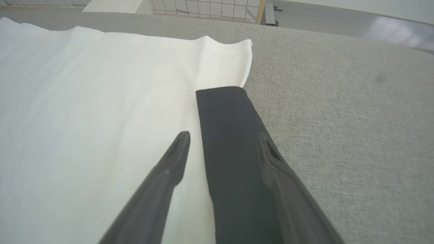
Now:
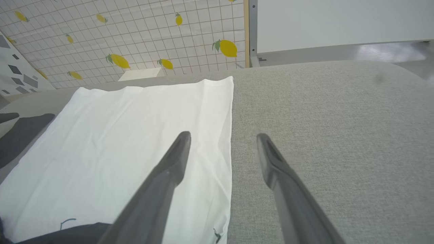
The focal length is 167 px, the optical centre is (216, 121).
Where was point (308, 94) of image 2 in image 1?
[361, 98]
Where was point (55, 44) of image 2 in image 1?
out of view
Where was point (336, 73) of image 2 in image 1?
[398, 68]
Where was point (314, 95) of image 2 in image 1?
[369, 103]
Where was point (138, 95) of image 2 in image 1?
[95, 45]
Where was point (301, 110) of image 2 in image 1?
[351, 128]
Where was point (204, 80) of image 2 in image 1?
[205, 39]
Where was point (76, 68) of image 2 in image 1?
out of view
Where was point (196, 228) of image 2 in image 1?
out of view
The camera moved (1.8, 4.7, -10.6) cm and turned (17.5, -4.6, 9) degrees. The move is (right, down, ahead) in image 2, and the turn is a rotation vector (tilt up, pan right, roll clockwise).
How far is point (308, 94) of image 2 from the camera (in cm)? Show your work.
In image 1: (361, 98)
Lens distortion: small
Without the rotation = (361, 98) rotated by (-17.5, 4.6, -9) degrees = (382, 124)
Disparity in x = 382 - 308 = 74 px
Pixels from centre = 382 - 216 = 166 px
Depth = (focal length · move right - pixels from centre · move ahead) / disparity = (167 · 1.8 - 166 · (-10.6)) / 74 = (300.6 - (-1759.6)) / 74 = 2060.2 / 74 = 27.8 cm
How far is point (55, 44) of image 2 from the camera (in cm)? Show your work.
In image 1: out of view, so can't triangulate
Depth ≈ 81.5 cm
